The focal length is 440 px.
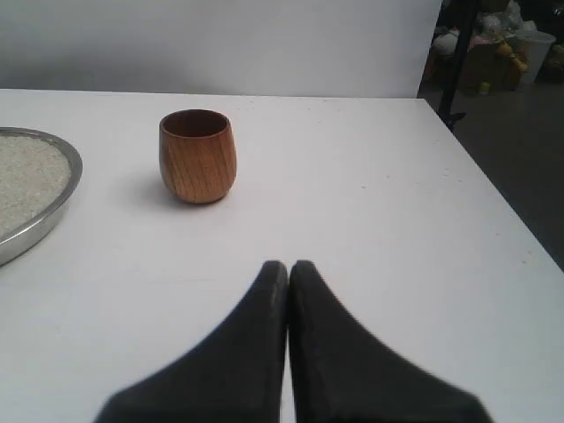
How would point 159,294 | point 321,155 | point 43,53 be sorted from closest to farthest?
point 159,294 < point 321,155 < point 43,53

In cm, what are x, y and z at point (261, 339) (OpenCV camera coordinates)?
(-0.4, 2.3, 8.1)

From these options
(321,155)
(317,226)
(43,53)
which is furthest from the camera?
(43,53)

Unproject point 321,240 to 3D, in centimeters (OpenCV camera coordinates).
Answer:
(3.7, 2.7, 41.2)

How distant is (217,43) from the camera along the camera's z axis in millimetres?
664

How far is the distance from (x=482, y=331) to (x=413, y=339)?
0.184ft

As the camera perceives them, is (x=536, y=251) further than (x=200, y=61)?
No

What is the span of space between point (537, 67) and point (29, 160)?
3.88 metres

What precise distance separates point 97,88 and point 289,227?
0.48 meters

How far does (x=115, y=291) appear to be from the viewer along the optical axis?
34.9 centimetres

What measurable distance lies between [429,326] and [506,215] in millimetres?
197

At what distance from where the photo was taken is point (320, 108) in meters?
0.66

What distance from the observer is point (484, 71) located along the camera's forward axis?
3.32 metres

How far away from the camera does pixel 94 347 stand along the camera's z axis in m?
0.31

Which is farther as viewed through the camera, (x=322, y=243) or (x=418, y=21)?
(x=418, y=21)

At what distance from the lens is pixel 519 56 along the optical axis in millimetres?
3364

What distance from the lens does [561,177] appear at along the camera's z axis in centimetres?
226.0

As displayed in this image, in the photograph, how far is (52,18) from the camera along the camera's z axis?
645mm

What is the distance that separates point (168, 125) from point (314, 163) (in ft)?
0.61

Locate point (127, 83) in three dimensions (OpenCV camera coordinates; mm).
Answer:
(-252, -209, 709)

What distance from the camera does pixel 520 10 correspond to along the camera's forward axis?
3594mm

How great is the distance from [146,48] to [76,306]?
0.47 metres

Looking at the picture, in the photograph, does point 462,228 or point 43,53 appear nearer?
point 462,228
